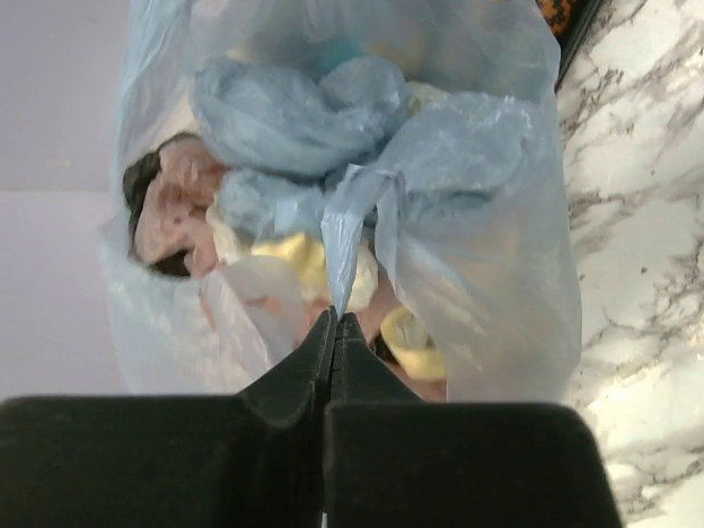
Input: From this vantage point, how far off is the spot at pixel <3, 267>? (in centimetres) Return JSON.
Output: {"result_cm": 42.6}
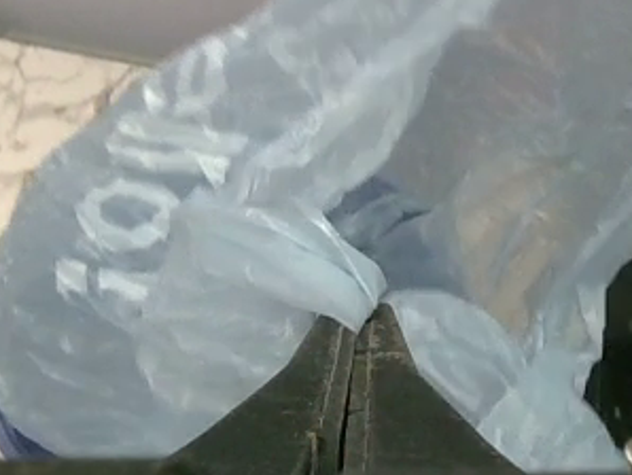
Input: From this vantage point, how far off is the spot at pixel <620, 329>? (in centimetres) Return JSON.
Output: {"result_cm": 65.0}
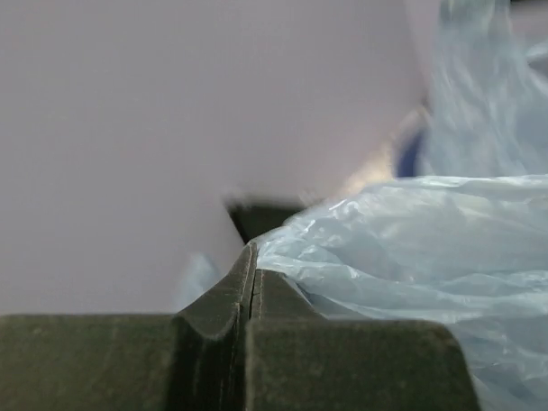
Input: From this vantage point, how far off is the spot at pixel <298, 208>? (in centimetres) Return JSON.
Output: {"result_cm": 68.5}
